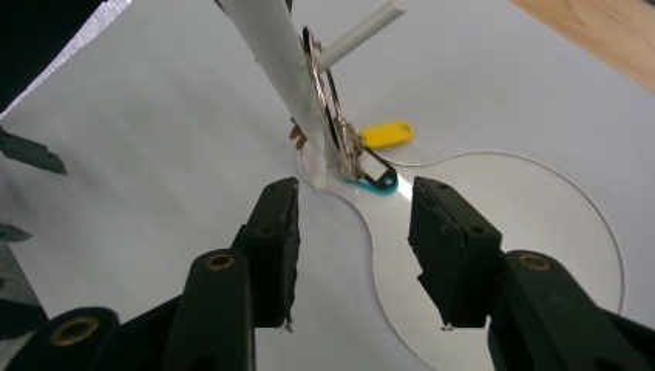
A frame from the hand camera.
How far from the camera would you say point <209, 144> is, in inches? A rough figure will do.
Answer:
Approximately 13 in
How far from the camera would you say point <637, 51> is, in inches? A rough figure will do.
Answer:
Approximately 11 in
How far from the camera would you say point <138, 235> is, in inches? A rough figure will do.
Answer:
Approximately 12 in
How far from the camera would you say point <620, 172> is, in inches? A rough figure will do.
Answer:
Approximately 10 in
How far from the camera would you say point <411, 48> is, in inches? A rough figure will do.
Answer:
Approximately 12 in
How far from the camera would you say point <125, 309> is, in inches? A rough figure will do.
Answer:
Approximately 12 in
